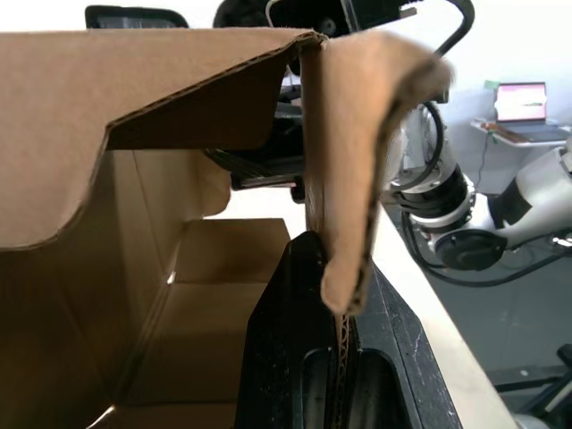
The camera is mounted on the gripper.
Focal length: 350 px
**Straight-line distance, the spot at pixel (521, 222) to the spot at pixel (459, 218) (mm)? Number only.**
58

**If I'm looking through this camera, how far away is the spot at pixel (521, 222) (mm)? Number only.**
324

**Is the spot at pixel (420, 227) more than 530 mm from where the picture was taken? (yes/no)**
no

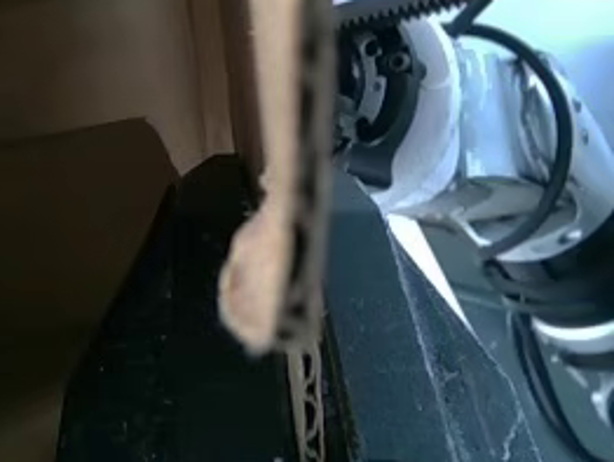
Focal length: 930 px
**Straight-line distance, the spot at pixel (373, 184) to the spot at pixel (176, 287) (mm)? Number only.**
195

**If I'm looking through this camera, how far away is the spot at pixel (397, 381) (mm)? Number only.**
69

**Is the spot at pixel (141, 352) more than 200 mm from where the picture was taken? (yes/no)**
no

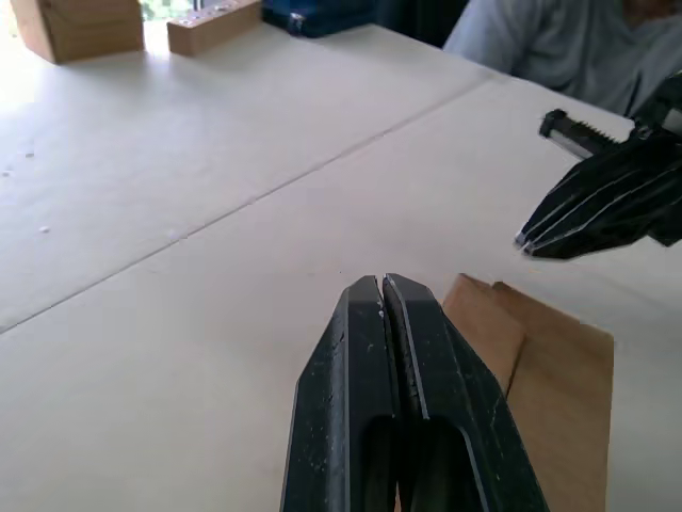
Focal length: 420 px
**Straight-line distance, the spot at pixel (655, 112) to the box at (544, 362) (mm)? Number only.**
107

**If I'm looking through this camera, how far away is the box at (544, 362) (mm)? Number only.**
141

**Is the spot at pixel (555, 123) more than 300 mm from where the picture was taken? (yes/no)**
no

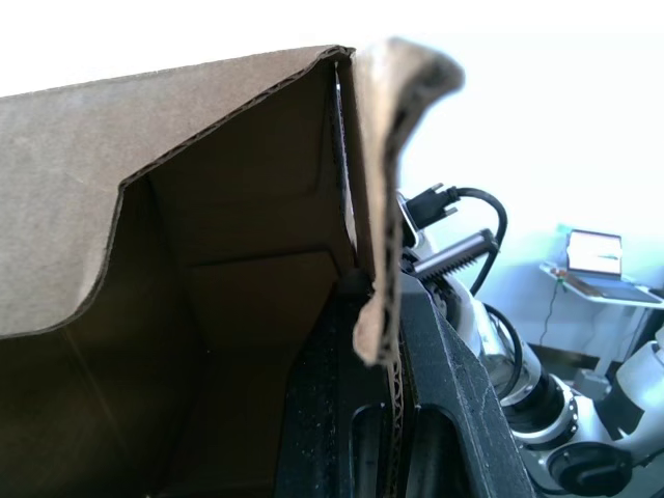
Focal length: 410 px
**Straight-line distance, the spot at pixel (615, 435) to the spot at pixel (615, 451) (mm)? Number only.**
13

**If I'm looking through this camera, how far away is the spot at pixel (63, 219) (mm)? Number only.**
58

**Is the spot at pixel (615, 451) more than 800 mm from where the picture was taken? (yes/no)**
no

